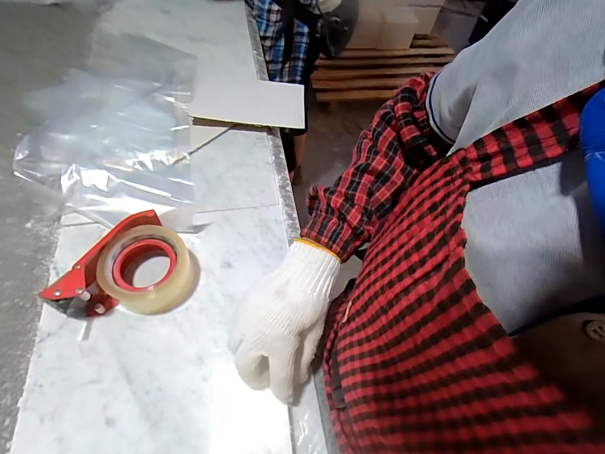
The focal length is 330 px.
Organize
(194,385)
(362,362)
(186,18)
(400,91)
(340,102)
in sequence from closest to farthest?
(362,362) < (400,91) < (194,385) < (186,18) < (340,102)

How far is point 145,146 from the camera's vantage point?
534 mm

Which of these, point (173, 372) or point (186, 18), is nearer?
point (173, 372)

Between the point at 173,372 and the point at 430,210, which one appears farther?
the point at 173,372

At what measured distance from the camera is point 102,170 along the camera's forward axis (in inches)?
18.86

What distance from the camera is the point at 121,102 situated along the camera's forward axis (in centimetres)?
57.5

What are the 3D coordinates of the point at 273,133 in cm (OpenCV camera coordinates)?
(-5.3, -17.0, 59.9)

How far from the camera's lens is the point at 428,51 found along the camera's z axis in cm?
209.8

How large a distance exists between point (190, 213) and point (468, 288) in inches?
16.30

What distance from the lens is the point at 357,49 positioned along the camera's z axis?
202.3 cm

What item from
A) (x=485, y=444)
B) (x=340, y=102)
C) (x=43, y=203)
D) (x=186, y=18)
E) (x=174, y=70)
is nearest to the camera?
(x=485, y=444)

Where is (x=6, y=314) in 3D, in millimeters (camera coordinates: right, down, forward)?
(-359, 106, 400)

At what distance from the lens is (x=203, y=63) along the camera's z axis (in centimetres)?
68.8

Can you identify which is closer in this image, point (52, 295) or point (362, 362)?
point (362, 362)

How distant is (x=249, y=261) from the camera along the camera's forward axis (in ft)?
1.48

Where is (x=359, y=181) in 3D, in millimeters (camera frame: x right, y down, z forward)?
(62, -49, 355)

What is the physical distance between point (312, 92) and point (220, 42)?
1.16 m

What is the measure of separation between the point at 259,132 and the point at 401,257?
438 mm

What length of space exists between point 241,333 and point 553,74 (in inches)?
12.16

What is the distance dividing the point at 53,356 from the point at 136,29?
0.71 m

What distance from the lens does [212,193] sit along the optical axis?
19.93 inches

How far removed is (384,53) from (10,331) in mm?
2194

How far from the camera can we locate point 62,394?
0.35 meters
